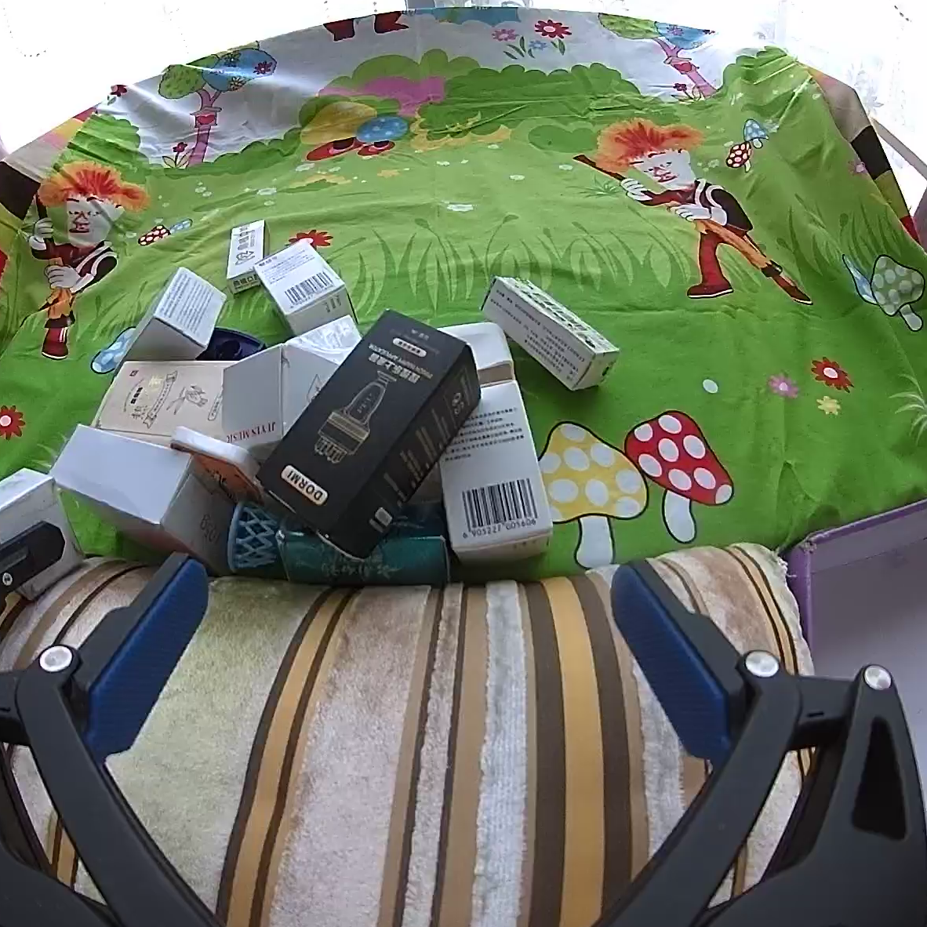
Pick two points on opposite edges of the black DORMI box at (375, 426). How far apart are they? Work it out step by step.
Physical size ≈ 8.4 cm
Edge pixels: (301, 529), (444, 331)
Apparent size = √((444 - 301)² + (529 - 331)²) = 244 px
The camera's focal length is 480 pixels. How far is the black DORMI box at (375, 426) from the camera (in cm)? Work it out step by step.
Depth = focal length · physical size / apparent size = 480 · 8.4 / 244 = 16.5 cm
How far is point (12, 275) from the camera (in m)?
0.340
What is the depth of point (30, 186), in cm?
33.8
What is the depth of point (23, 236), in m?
0.341
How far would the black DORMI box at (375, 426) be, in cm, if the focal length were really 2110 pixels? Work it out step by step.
Depth = focal length · physical size / apparent size = 2110 · 8.4 / 244 = 72.6 cm
